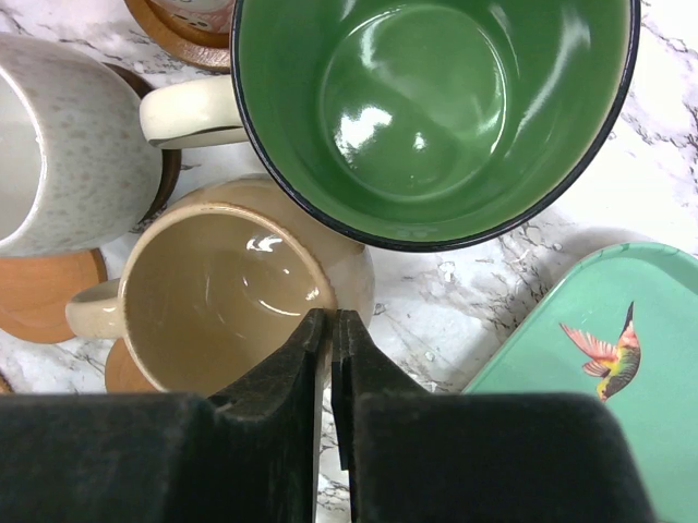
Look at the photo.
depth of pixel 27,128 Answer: 24.8 cm or so.
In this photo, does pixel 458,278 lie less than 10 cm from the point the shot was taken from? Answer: No
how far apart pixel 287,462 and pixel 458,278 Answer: I get 19.4 cm.
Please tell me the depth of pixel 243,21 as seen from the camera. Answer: Looks like 11.0 cm.
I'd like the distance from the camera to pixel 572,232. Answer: I'd say 23.0 cm.
